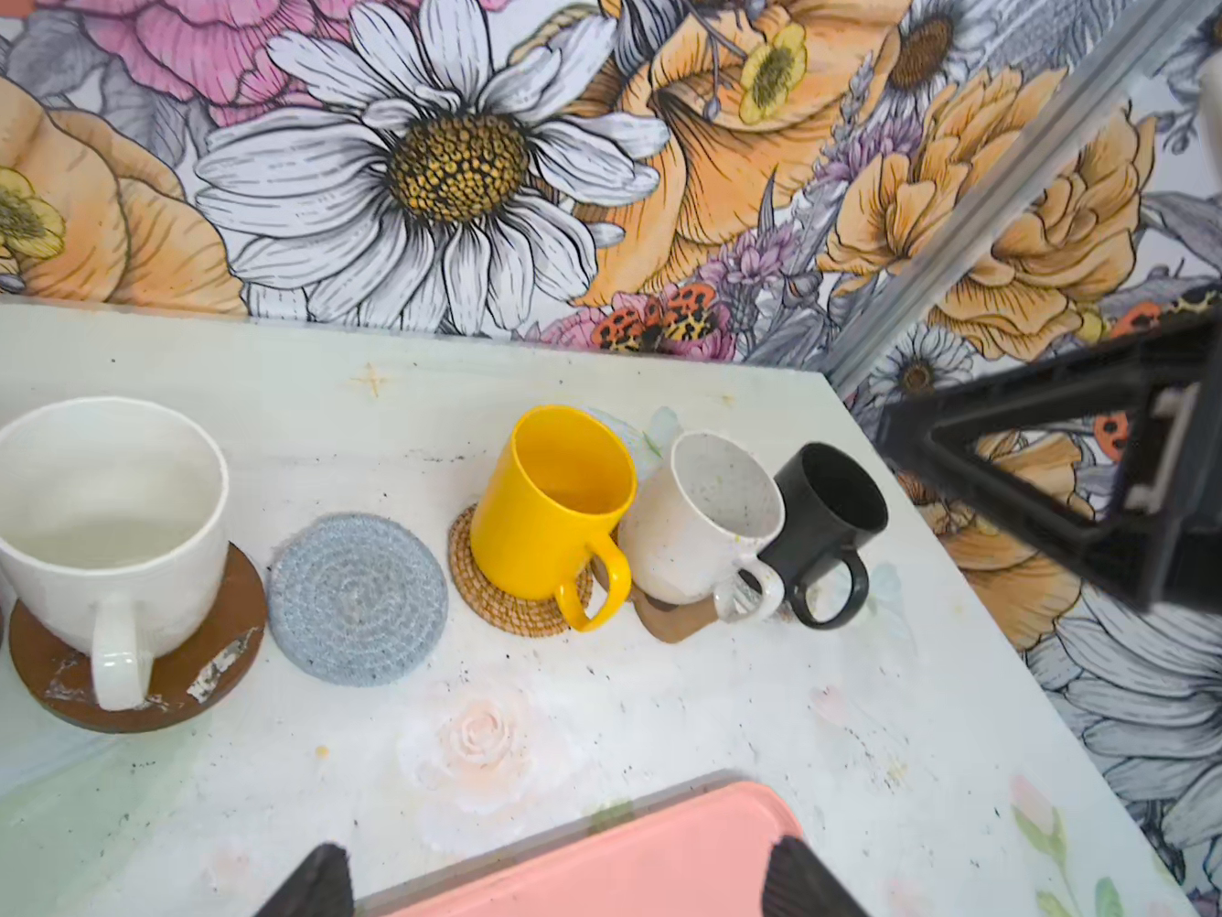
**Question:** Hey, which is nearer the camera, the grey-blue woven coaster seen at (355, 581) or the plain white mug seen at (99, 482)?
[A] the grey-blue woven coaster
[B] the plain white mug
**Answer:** B

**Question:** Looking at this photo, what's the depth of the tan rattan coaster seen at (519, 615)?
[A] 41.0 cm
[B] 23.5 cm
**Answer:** A

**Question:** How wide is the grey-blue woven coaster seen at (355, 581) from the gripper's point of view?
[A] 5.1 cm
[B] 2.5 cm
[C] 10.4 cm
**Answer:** C

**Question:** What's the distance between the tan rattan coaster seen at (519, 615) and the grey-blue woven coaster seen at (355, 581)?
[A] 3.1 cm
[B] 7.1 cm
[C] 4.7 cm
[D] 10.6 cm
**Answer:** D

